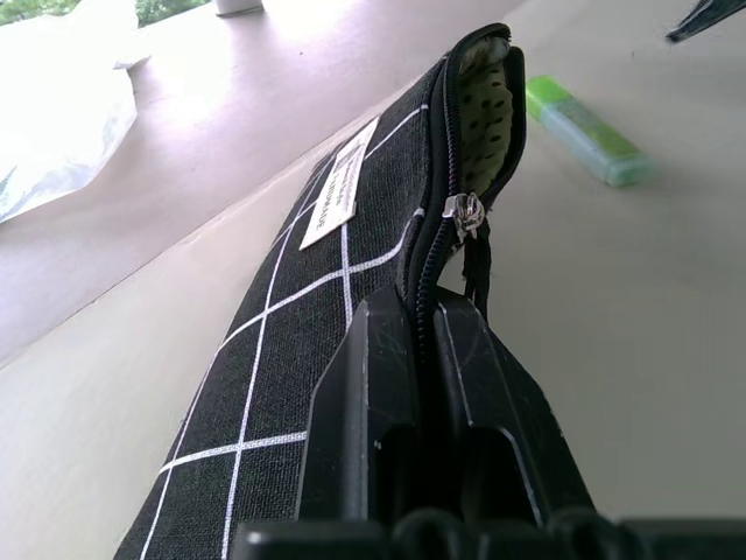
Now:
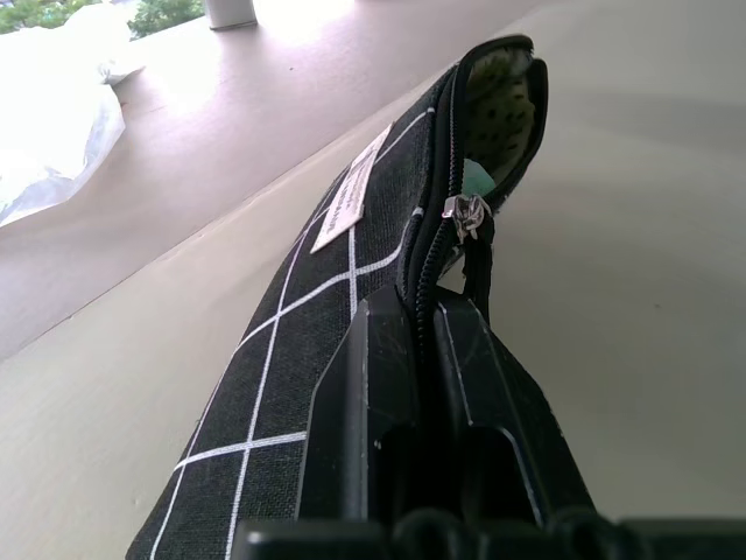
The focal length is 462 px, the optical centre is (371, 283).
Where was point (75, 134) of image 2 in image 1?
[89, 121]
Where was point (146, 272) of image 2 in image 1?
[167, 256]
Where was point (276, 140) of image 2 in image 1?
[290, 124]
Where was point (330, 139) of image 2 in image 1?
[344, 122]
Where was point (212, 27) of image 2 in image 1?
[219, 13]
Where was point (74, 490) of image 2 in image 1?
[108, 468]
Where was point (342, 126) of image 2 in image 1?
[355, 109]
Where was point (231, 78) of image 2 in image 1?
[241, 64]
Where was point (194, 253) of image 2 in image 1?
[213, 237]
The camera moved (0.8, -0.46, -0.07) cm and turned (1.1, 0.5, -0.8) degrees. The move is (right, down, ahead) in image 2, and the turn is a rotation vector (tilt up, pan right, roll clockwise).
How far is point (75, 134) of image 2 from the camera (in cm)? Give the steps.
In image 1: (89, 121)
Lens distortion: small
Without the rotation = (89, 121) rotated by (-1.1, -0.5, 0.8) degrees = (88, 126)
Shift in x = 88 − 75 = 13 px
Pixels from centre = 88 − 371 = -283 px
Depth = (focal length × move right − pixels from centre × move ahead) ÷ shift = (462 × 0.8 − (-283) × (-0.07)) ÷ 13 = (369.6 − 19.81) ÷ 13 = 349.79 ÷ 13 = 26.9 cm
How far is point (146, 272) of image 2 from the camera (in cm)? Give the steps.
In image 1: (167, 256)
Lens distortion: small
Without the rotation = (167, 256) rotated by (-1.1, -0.5, 0.8) degrees = (163, 262)
Shift in x = 163 − 146 = 17 px
Pixels from centre = 163 − 371 = -208 px
Depth = (focal length × move right − pixels from centre × move ahead) ÷ shift = (462 × 0.8 − (-208) × (-0.07)) ÷ 17 = (369.6 − 14.56) ÷ 17 = 355.04 ÷ 17 = 20.9 cm
